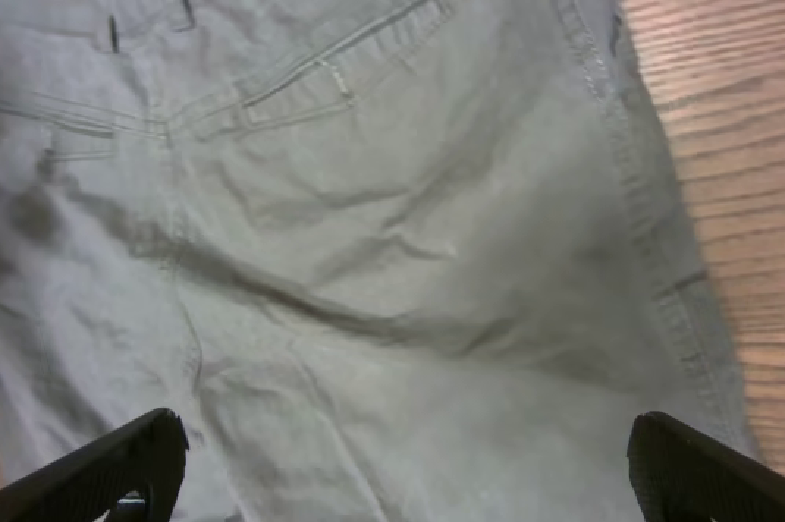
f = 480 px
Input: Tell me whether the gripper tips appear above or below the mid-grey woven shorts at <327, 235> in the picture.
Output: In the picture, the gripper tips are below the mid-grey woven shorts at <327, 235>.
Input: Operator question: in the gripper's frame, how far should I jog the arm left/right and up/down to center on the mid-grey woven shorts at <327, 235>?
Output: Move the gripper 50mm to the left and 36mm down.
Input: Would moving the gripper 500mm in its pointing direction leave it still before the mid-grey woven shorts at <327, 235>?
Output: No
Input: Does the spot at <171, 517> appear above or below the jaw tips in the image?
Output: The spot at <171, 517> appears below the jaw tips in the image.
